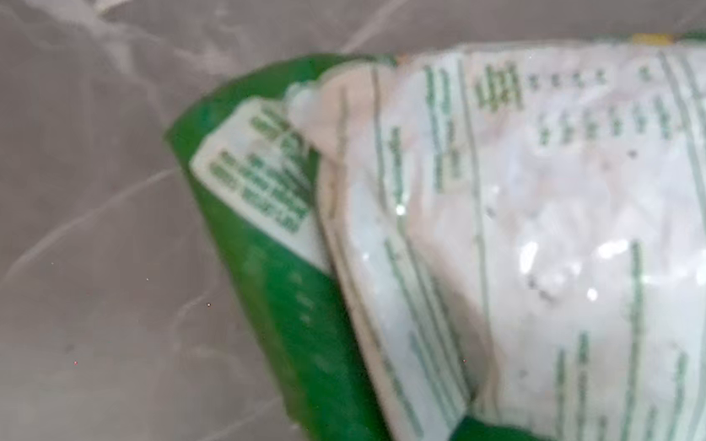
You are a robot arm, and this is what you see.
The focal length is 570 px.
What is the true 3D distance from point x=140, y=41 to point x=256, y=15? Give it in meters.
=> Approx. 0.022 meters.
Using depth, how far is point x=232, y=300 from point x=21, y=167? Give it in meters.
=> Approx. 0.046 meters.
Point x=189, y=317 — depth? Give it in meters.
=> Approx. 0.118 meters.
